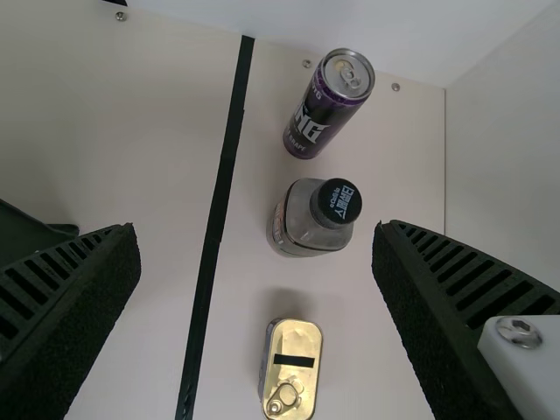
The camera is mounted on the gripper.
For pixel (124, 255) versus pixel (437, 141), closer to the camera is pixel (124, 255).
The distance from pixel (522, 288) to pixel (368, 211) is 39.5 cm.
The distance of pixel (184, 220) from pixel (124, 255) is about 31.2 cm.
